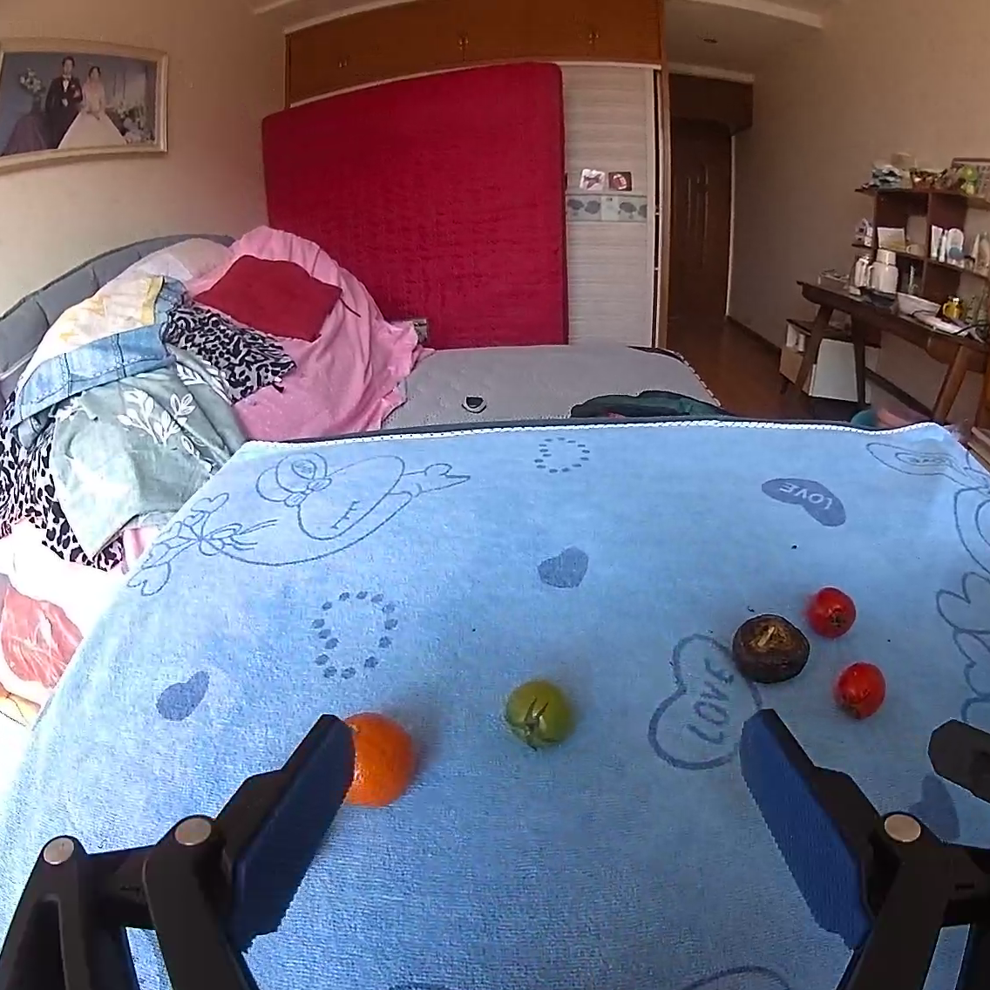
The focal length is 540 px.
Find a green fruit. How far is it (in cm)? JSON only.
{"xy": [535, 709], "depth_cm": 21.4}
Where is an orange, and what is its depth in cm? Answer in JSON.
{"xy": [385, 760], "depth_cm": 18.8}
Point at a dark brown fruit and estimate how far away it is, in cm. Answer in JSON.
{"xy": [768, 647], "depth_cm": 24.4}
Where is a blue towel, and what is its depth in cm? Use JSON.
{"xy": [574, 933], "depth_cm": 15.9}
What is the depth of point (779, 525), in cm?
36.2
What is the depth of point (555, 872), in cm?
17.9
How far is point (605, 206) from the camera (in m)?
2.689
